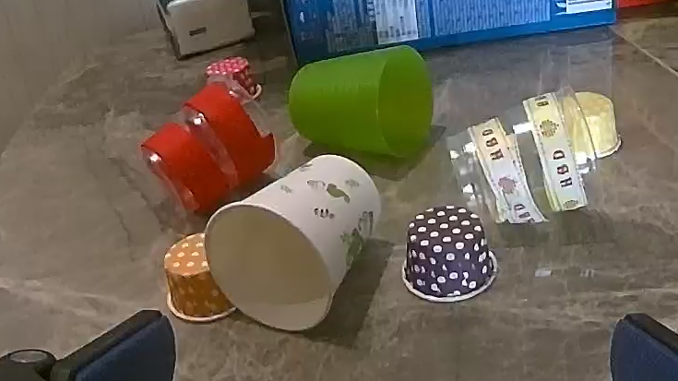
Operator: Considering the gripper fingers open to 9.4 cm, is the white paper cup @ [281, 249] too wide to fit between them?
Robot: no
Operator: Would the gripper, opening to 5 cm, be wide enough for the green plastic cup @ [368, 100]?
Robot: no
Operator: in the photo, does the green plastic cup @ [368, 100] have to go down or up to get to the white paper cup @ [281, 249]?
Robot: down
